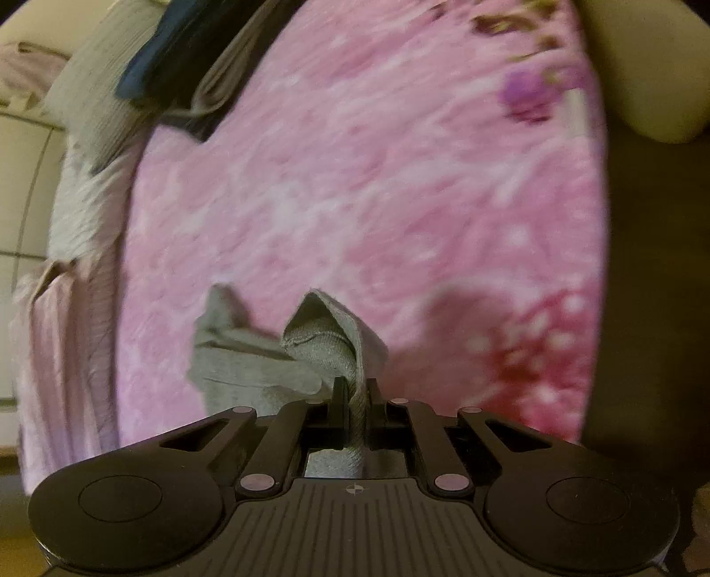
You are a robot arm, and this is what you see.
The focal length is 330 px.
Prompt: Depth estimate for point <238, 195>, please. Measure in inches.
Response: around 14.3 in

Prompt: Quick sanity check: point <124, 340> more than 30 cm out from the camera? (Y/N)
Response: Y

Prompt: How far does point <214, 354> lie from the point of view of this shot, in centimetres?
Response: around 35.1 cm

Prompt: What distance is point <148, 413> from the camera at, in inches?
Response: around 18.5 in

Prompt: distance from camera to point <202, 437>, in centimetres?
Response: around 7.6 cm

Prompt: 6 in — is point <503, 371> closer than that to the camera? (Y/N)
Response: N

